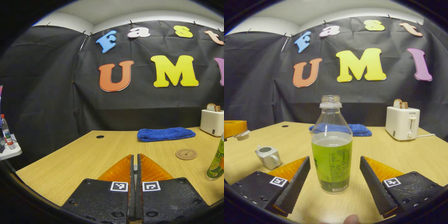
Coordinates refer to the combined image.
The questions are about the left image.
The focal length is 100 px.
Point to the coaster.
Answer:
[186,154]

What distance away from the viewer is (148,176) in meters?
0.077

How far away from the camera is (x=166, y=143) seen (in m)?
0.409

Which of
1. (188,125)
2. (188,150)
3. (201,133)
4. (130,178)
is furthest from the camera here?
(188,125)

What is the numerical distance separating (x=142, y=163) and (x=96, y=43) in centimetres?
115.8

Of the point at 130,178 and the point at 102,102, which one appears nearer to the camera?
the point at 130,178

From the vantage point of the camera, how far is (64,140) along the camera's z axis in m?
0.771

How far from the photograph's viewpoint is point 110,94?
762 millimetres

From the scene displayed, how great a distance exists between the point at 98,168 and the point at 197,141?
1.521ft

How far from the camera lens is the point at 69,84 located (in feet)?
2.747

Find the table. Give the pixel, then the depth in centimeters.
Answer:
(85,155), 38.3 centimeters

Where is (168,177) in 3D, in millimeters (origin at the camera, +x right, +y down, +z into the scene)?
(51, 75, 67)

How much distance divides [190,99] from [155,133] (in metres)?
0.367

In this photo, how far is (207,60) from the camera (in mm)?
386

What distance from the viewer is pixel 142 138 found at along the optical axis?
0.488 metres

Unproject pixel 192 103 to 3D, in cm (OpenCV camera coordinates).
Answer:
(52.5, -7.1, 50.2)

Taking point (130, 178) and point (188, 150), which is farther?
point (188, 150)

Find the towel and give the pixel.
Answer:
(165, 134)

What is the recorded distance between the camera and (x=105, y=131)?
779 mm

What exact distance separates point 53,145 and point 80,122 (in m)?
0.349
